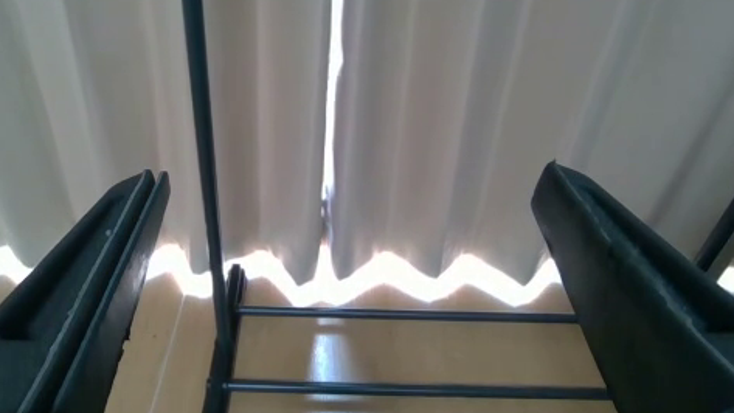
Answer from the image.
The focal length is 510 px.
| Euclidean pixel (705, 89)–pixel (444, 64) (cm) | 41 |
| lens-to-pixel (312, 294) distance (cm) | 99 |
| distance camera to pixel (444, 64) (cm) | 77 |
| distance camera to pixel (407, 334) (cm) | 95 |
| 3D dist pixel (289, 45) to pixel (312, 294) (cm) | 48 |
